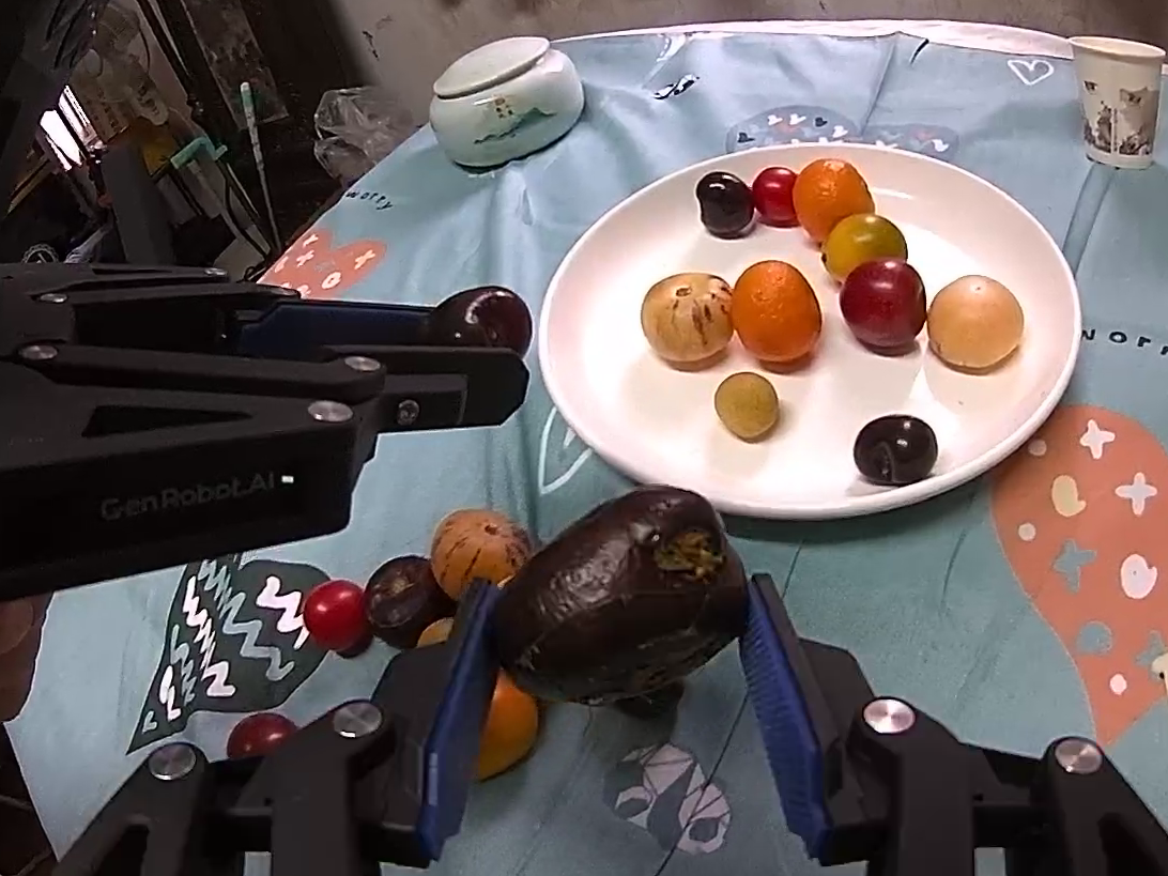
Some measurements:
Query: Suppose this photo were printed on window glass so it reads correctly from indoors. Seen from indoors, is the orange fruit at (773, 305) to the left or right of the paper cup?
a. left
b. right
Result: a
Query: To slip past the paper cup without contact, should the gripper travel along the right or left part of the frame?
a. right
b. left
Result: b
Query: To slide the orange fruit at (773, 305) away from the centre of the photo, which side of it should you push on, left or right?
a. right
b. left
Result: b
